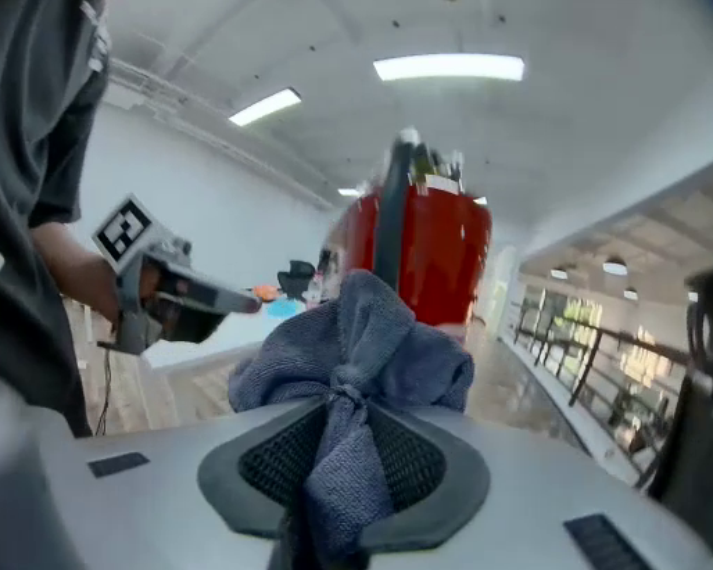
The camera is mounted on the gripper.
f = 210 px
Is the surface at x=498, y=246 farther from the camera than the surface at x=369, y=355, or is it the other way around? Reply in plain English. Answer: The surface at x=498, y=246 is deeper.
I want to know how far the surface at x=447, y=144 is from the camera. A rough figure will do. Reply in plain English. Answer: Close to 356cm.
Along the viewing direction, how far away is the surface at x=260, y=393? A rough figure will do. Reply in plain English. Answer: Its depth is about 10cm.
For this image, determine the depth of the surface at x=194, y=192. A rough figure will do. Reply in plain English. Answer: I'd estimate 306cm.
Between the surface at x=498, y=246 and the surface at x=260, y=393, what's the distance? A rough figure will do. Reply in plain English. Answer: 601cm
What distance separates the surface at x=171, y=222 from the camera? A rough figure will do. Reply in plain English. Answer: Its depth is about 286cm.
